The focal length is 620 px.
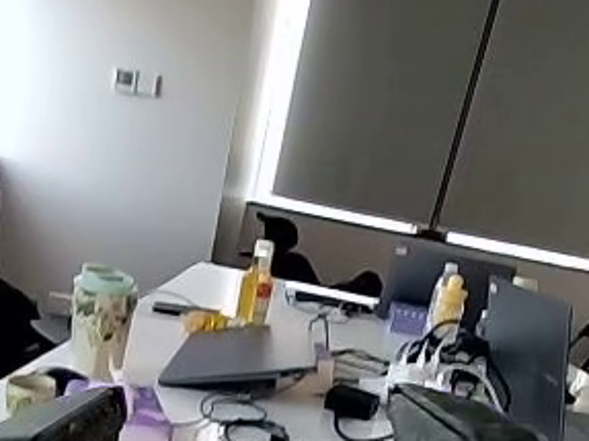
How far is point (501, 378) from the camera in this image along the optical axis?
0.995 metres

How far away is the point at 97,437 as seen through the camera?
0.083 metres

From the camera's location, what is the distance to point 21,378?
0.638m

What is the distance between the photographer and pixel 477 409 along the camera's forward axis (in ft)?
0.267

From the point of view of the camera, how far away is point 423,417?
84 millimetres

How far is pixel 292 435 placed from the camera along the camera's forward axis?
0.758 metres

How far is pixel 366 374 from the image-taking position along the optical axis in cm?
110.8

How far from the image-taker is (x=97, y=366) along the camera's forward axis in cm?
77.5

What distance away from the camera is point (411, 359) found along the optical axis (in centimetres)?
100.1
